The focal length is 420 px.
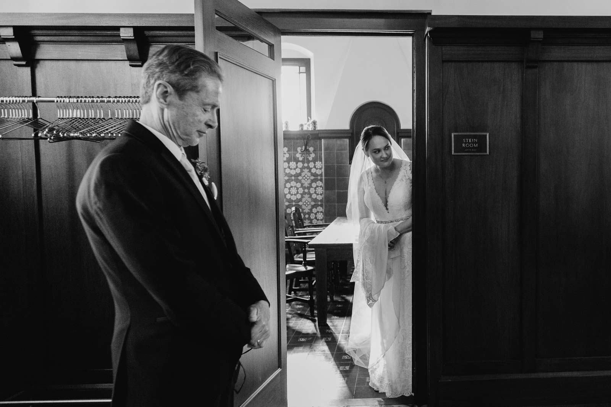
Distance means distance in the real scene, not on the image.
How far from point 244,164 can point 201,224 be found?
42.5 inches

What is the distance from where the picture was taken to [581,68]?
283cm

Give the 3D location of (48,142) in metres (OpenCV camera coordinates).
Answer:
(-1.68, -0.40, 2.76)

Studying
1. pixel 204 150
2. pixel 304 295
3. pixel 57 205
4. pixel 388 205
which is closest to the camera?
pixel 204 150

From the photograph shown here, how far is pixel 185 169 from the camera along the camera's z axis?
139 centimetres

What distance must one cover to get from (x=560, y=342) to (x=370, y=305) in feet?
4.33

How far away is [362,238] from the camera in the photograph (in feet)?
11.5

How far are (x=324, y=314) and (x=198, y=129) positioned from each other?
3.78 meters

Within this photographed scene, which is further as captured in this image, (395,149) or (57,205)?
(395,149)

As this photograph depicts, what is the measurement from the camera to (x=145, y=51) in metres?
2.74

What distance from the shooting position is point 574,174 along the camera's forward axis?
286cm

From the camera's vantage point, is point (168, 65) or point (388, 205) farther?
point (388, 205)

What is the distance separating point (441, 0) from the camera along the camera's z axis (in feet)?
9.46

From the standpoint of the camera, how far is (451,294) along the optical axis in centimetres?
283

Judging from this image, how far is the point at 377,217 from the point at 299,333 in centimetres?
181

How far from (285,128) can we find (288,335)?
4486 mm

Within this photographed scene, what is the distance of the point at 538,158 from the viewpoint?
2.83 m

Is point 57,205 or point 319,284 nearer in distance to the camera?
point 57,205

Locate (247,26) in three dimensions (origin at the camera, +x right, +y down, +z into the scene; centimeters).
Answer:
(-32, -99, 234)

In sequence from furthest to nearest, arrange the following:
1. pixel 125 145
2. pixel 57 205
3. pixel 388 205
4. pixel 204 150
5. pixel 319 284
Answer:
pixel 319 284
pixel 388 205
pixel 57 205
pixel 204 150
pixel 125 145

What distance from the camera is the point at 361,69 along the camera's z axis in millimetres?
7867

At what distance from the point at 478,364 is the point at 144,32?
10.2 feet

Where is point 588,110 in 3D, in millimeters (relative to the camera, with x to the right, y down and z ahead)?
(1913, -631, 2848)
